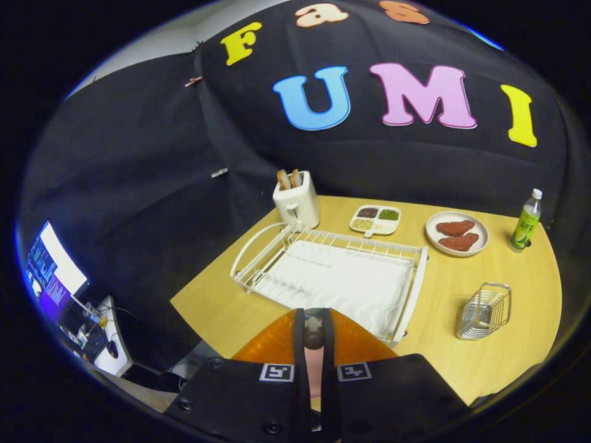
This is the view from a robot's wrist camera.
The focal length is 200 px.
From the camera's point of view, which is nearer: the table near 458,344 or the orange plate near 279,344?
the orange plate
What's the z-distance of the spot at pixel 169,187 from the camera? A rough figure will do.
85 centimeters
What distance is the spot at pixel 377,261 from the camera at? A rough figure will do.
46 centimeters
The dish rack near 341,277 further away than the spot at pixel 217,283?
no
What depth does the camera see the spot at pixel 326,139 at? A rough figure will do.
74 centimeters
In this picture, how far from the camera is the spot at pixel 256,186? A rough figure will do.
111 centimeters
